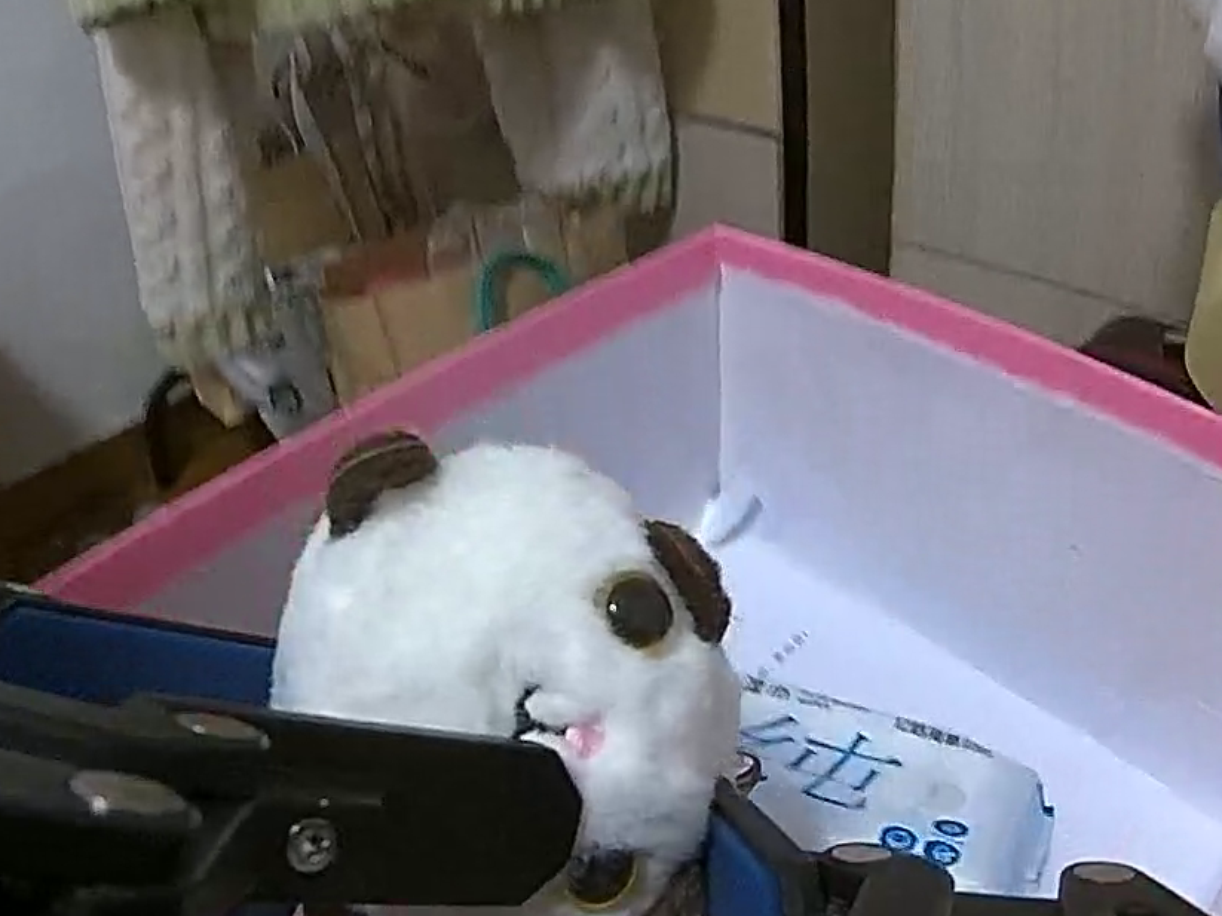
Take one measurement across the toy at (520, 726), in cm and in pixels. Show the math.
True size ≈ 5.6 cm
Endpoints: (277, 633), (711, 799)
Size in the image = √((711 - 277)² + (799 - 633)²) = 465 px
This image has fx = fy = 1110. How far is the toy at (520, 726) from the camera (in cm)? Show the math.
Depth = focal length · true size / size in the image = 1110 · 5.6 / 465 = 13.4 cm
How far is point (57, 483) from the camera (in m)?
1.58
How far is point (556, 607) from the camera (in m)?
0.12
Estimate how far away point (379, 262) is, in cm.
120.4
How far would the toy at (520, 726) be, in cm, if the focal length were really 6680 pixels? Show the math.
Depth = focal length · true size / size in the image = 6680 · 5.6 / 465 = 80.4 cm
